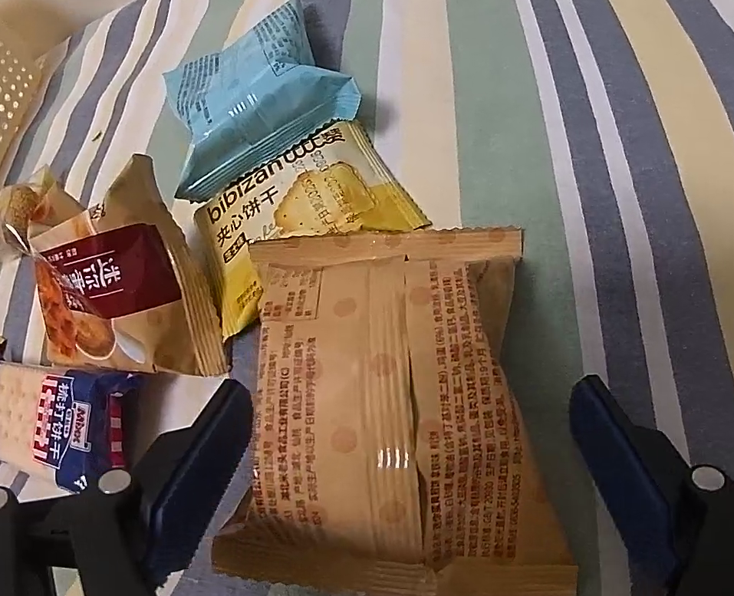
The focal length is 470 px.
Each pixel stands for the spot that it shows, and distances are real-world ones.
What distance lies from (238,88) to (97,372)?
114mm

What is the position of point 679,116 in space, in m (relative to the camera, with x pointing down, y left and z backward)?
(-0.065, -0.114, -0.137)

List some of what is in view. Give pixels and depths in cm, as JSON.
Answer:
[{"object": "brown-and-red pouch", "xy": [122, 288], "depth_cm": 13.7}, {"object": "navy cracker pack", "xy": [53, 418], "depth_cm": 14.8}, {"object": "yellow biscuit packet", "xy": [306, 218], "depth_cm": 15.0}, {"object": "blue packet", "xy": [252, 96], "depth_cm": 14.8}, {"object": "striped cloth", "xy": [643, 134], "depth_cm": 13.9}, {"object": "tan bag", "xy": [398, 410], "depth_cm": 9.0}]

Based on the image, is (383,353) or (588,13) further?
(588,13)

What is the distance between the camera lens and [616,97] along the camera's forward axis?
147 millimetres

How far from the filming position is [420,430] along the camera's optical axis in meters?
0.088

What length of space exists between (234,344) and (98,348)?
0.052 m

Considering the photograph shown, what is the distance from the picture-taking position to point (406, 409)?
90mm

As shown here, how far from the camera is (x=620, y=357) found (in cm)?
11.8

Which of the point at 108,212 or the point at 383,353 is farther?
the point at 108,212

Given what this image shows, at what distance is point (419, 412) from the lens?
89 millimetres

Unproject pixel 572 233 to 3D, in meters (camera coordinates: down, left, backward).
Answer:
(-0.019, -0.063, -0.136)

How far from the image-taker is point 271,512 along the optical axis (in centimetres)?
9.0

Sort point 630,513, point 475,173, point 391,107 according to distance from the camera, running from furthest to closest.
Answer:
point 391,107 → point 475,173 → point 630,513

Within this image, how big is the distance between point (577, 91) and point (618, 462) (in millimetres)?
135

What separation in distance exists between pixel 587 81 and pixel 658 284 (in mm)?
85

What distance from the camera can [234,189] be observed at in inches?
6.54

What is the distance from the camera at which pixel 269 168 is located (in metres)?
0.162
